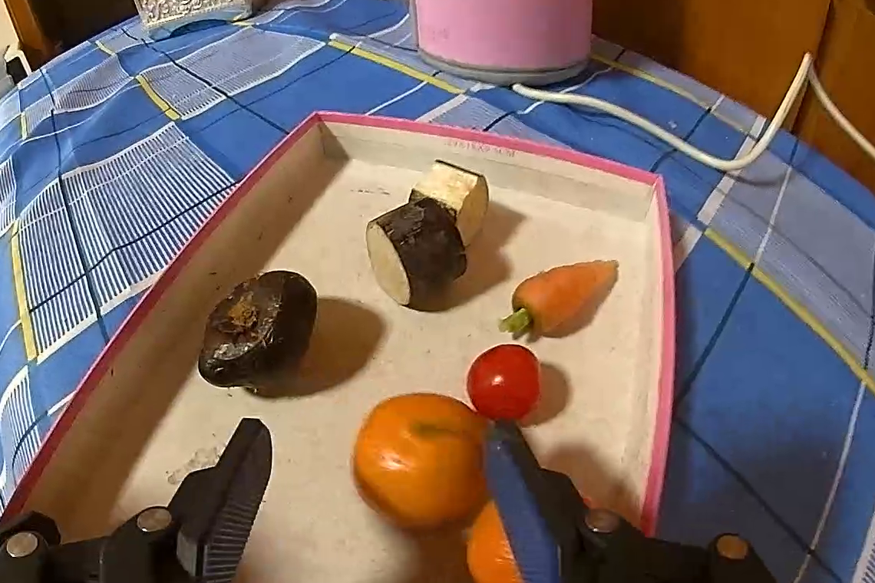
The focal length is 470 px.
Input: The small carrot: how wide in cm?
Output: roughly 2.1 cm
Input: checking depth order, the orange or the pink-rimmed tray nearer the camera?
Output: the orange
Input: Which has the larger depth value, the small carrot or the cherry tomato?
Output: the small carrot
